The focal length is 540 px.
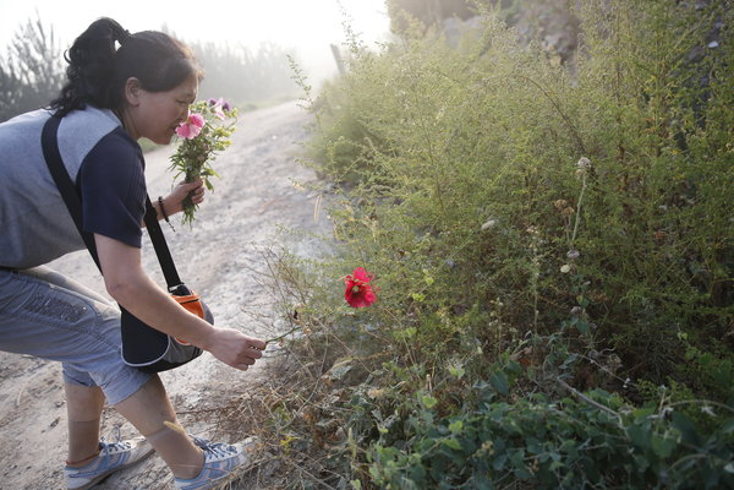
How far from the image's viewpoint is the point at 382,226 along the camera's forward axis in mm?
2139

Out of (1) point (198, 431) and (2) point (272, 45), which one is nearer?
(1) point (198, 431)

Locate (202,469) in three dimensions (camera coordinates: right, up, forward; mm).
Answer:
(-539, -735, 1775)

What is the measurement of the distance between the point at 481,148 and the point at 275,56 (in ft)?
82.4

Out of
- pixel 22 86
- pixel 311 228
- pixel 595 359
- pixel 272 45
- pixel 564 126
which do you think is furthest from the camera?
pixel 272 45

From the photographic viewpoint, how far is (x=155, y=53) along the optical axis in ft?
5.27

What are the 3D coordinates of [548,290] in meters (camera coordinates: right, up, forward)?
(0.61, -0.15, 1.81)

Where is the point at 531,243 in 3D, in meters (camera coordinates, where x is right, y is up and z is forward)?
(0.48, 0.01, 1.59)

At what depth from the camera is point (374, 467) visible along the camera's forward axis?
1.18 meters

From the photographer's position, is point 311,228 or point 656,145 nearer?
point 656,145

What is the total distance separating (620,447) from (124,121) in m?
1.59

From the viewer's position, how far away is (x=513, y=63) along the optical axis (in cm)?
203

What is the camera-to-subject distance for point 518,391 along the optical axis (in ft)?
4.93

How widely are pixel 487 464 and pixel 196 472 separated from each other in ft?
3.49

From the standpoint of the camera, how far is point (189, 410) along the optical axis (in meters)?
2.18

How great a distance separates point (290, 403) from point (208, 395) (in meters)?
0.66

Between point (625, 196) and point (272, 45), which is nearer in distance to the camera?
point (625, 196)

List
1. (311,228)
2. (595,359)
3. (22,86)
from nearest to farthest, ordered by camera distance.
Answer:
(595,359) < (311,228) < (22,86)

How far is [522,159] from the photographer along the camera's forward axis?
1645 millimetres

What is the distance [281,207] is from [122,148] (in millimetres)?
3330

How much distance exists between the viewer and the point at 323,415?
1854 mm

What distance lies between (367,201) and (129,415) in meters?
1.10

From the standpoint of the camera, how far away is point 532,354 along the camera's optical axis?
155 cm
